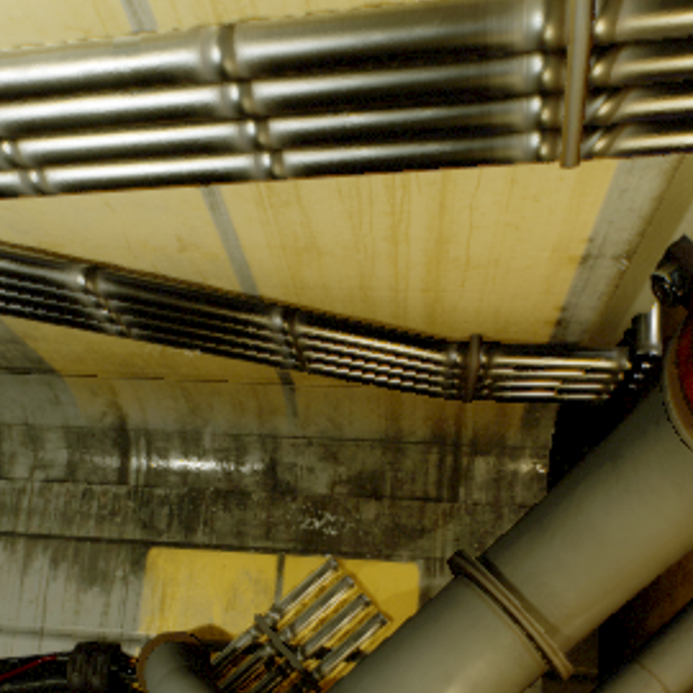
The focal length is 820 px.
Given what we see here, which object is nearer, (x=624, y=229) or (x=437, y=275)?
(x=624, y=229)

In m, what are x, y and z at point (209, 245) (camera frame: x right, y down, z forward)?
(-0.42, -0.29, 2.63)

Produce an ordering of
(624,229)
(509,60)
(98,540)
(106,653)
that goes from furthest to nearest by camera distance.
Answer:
(98,540)
(106,653)
(624,229)
(509,60)

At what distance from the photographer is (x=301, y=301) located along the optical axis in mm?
2932

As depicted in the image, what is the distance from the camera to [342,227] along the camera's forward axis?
2.48 metres

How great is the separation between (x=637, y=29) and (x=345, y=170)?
0.67 meters

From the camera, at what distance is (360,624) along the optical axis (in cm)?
355

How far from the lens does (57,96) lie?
1821 millimetres

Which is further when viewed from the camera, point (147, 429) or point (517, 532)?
point (147, 429)

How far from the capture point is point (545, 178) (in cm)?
221

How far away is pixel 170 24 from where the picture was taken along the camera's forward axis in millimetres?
1833

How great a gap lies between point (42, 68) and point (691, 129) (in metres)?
1.31

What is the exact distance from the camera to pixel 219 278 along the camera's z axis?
111 inches

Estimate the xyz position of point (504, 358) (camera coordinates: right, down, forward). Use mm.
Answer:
(567, 65, 3016)

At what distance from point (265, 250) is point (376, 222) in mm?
385

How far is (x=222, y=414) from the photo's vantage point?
388 cm

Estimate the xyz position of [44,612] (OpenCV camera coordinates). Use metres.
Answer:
(-1.45, 1.28, 3.74)

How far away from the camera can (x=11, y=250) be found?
2652 mm

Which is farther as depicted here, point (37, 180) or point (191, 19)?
point (37, 180)

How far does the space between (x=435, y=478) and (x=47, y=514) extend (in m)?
1.90

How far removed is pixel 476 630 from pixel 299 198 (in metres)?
1.63

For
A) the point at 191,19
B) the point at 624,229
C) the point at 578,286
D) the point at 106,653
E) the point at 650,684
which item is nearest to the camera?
the point at 191,19

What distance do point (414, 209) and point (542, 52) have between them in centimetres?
75
